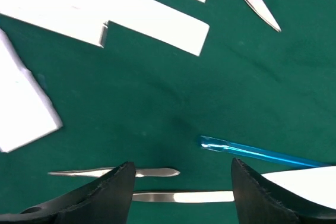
With 30 mm more along my pointing direction, would I still be short of the dark green cloth drape at (137,109)? Answer in JSON.
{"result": true}

Could you work out how far sideways the hand needs to shift to line up with the dark green cloth drape at (137,109)? I need it in millimetres. Answer in JSON. Positive means left.
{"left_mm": 36}

